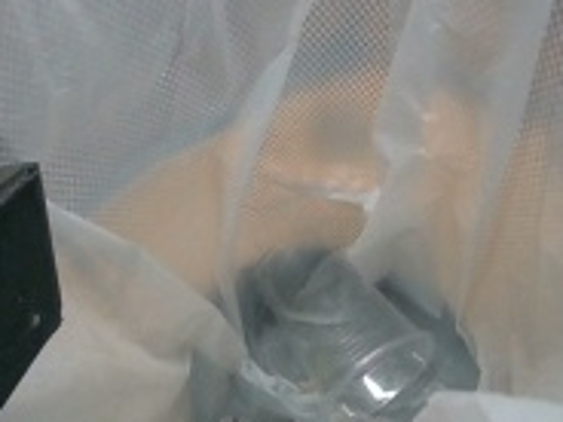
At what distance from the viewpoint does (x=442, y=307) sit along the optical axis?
37.4 centimetres

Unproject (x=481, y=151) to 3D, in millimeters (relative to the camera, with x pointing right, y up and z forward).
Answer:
(82, 24, 265)

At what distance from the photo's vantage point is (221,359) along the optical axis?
0.356 meters

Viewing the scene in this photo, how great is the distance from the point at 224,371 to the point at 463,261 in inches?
5.48

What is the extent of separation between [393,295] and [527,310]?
0.103 meters

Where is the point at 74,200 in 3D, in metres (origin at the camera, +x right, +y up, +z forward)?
(-0.079, 0.004, 0.264)

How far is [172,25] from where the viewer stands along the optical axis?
25.2cm

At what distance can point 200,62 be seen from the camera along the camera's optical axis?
272mm

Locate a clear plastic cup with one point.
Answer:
(341, 340)

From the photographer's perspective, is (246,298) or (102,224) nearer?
(102,224)

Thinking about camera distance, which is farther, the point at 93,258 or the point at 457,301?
the point at 457,301

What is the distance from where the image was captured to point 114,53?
242 mm

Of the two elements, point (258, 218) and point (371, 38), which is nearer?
point (371, 38)

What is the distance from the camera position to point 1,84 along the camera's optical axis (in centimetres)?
21.2

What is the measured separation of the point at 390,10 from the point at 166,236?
0.147 meters

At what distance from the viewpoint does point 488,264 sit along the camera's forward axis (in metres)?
0.313

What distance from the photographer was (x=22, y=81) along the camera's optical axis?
218 millimetres

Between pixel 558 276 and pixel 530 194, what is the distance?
1.37 inches
